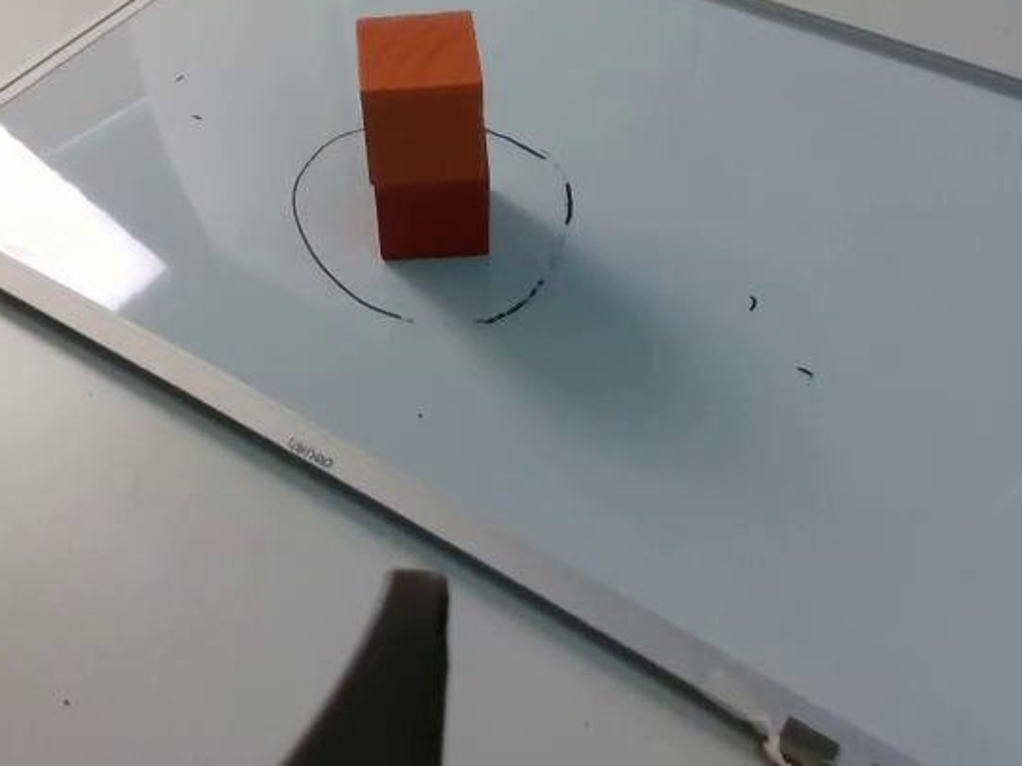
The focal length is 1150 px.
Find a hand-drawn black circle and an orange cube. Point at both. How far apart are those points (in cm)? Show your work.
Hand-drawn black circle: pixel (564, 184), depth ≈ 55.6 cm
Orange cube: pixel (419, 61), depth ≈ 46.0 cm
Difference in the image plane ≈ 7.9 cm
Depth difference = 55.6 − 46.0 = 9.6 cm
Straight-line distance = √(difference in the image plane² + depth difference²) = √(7.9² + 9.6²) = 12.4 cm
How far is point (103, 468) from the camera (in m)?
0.47
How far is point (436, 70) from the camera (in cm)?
45.5
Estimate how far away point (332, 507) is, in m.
0.45
